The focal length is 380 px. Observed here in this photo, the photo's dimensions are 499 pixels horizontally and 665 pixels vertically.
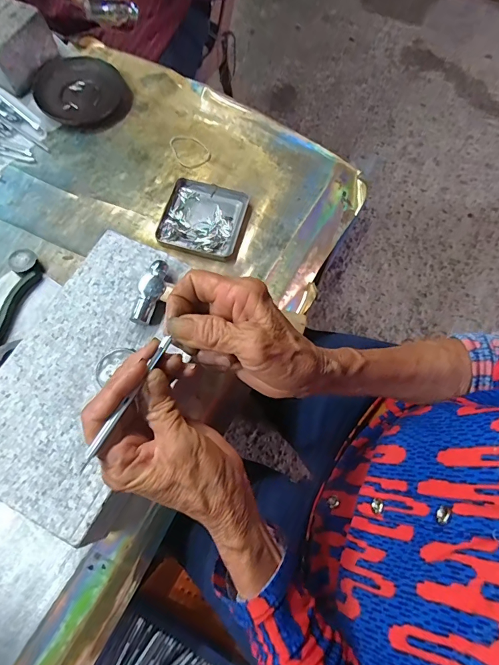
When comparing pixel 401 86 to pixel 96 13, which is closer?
pixel 96 13

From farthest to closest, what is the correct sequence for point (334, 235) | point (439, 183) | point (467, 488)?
point (439, 183) > point (334, 235) > point (467, 488)

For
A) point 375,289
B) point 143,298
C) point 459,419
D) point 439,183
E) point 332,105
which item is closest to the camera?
point 459,419

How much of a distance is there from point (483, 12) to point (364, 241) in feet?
4.182

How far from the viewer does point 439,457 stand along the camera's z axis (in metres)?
0.267

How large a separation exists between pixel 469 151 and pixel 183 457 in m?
1.425

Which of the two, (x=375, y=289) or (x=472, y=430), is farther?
(x=375, y=289)

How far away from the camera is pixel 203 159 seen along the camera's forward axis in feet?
1.684

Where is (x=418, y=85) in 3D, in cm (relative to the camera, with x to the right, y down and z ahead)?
(61.2, -89.4, 138.6)

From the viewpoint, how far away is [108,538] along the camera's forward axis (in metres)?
0.359

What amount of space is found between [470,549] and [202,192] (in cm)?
45.1

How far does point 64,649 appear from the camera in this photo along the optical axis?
33.7cm

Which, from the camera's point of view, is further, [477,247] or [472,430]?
[477,247]

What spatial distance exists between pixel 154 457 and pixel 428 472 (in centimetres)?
19.0

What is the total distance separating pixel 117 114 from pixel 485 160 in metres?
1.186

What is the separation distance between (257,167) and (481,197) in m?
0.966

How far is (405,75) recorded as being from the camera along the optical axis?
1.407 meters

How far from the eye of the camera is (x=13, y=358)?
1.092 ft

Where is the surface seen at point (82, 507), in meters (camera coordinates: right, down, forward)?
(-0.128, 0.134, 0.293)

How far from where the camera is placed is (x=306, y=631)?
0.772 feet

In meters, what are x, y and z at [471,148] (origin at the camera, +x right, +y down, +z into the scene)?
(0.718, -0.595, 1.238)

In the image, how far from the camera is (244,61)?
1.459 meters

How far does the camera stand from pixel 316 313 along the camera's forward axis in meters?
1.018
